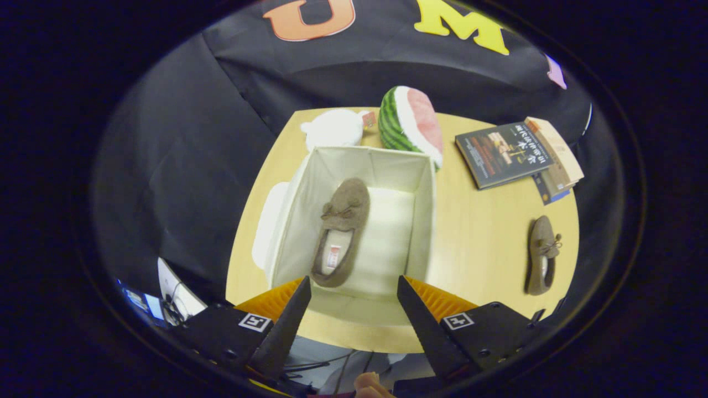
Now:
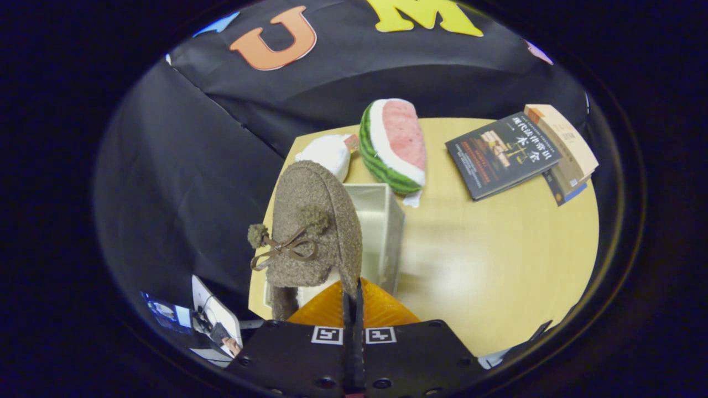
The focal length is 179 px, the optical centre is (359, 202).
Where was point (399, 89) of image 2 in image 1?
[414, 83]
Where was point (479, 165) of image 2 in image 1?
[486, 158]
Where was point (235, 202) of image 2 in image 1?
[214, 176]
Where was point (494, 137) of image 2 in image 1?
[499, 138]
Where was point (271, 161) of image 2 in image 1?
[260, 134]
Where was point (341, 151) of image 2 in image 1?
[358, 125]
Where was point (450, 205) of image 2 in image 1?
[458, 191]
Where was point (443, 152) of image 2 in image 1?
[451, 144]
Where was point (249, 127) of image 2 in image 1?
[245, 96]
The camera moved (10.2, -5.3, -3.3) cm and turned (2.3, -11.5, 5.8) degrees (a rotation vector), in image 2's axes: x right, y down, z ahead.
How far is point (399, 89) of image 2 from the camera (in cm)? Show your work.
Same point in image 1: (414, 83)
Lens distortion: too large to triangulate
Depth by eye ≈ 47.0 cm
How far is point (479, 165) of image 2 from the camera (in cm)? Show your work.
Same point in image 1: (486, 158)
Lens distortion: too large to triangulate
Depth by eye ≈ 32.1 cm
